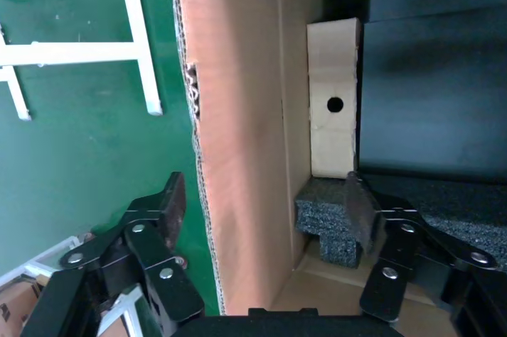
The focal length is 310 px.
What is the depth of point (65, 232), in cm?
205.4
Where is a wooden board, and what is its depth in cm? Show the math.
Position in the image: (333, 37)
Opposite edges: (333, 21), (333, 177)
Size in pixels = 177 - 21 = 156 px
Actual size ≈ 17.6 cm
Distance from the camera = focal length * actual size / size in pixels = 310 * 17.6 / 156 = 35.0 cm
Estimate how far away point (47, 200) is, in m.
1.98
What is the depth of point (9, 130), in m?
1.85
